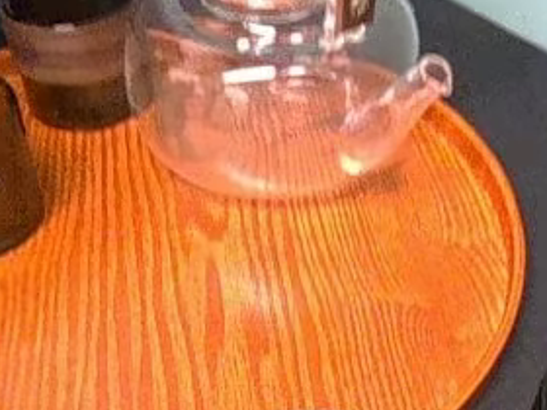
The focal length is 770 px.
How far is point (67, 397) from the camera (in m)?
0.291
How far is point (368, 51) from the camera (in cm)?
32.3
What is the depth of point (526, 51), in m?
0.480
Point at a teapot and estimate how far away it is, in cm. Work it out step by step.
Position in the image: (276, 67)
Edges: (139, 10), (411, 10)
Size in the image = 411 - 139 = 272 px
Real size: about 12.6 cm
Depth = focal length * real size / size in the image = 770 * 12.6 / 272 = 35.7 cm
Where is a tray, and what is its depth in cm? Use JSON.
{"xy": [24, 399], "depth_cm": 28.9}
